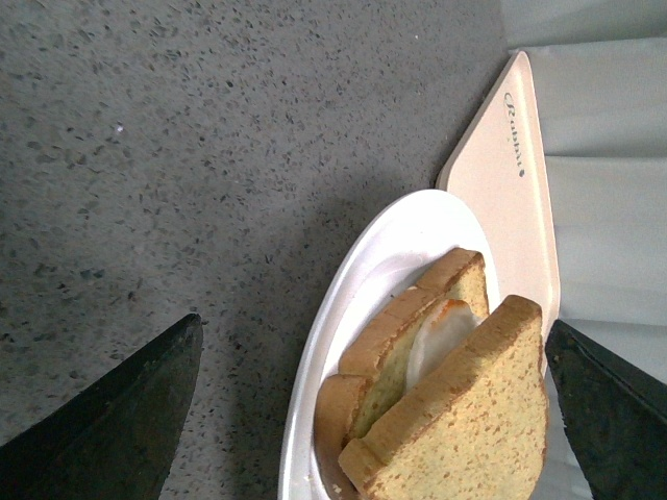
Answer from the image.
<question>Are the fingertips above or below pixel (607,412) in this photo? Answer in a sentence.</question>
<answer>The fingertips appear above pixel (607,412) in the photo.</answer>
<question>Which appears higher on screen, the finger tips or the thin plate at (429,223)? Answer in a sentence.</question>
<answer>The thin plate at (429,223) is higher in the picture.</answer>
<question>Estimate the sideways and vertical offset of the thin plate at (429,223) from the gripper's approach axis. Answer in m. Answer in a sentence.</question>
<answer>To line the gripper up with the thin plate at (429,223) in its own frame, it should move 0.041 metres right and 0.024 metres down.</answer>
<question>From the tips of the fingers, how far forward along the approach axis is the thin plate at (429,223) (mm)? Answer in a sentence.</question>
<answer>The thin plate at (429,223) lies ahead of the gripper tips, along the gripper axis, by 117 millimetres.</answer>
